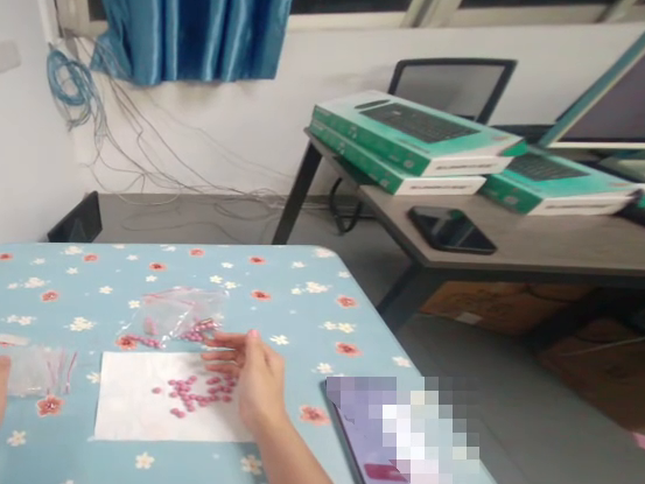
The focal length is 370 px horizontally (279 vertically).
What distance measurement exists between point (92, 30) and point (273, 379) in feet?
6.66

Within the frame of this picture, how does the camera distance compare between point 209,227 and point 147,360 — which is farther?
point 209,227

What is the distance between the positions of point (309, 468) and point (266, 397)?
0.07 meters

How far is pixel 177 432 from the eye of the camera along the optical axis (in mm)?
334

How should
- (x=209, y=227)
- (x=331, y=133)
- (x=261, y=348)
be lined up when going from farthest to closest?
(x=209, y=227) → (x=331, y=133) → (x=261, y=348)

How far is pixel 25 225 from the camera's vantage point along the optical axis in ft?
3.47

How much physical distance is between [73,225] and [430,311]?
1410mm

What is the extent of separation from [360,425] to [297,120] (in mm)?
1998

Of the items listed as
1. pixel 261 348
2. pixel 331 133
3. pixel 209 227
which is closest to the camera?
pixel 261 348

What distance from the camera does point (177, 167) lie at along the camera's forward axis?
6.823 feet

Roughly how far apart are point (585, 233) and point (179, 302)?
0.63m

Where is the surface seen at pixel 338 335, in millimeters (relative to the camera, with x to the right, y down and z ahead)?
(21, 160, 536)

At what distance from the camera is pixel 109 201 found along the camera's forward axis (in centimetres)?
191.9

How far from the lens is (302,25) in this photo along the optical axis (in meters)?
1.86

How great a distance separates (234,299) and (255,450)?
10.05 inches

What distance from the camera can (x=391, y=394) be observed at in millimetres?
435

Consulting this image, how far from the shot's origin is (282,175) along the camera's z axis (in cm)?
229.2

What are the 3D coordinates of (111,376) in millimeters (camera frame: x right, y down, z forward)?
(-217, 204, 361)

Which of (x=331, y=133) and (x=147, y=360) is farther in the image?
(x=331, y=133)

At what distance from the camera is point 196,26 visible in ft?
5.04

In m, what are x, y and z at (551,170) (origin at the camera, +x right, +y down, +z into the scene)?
(0.360, -0.162, 0.951)

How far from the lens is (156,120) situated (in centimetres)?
184.8
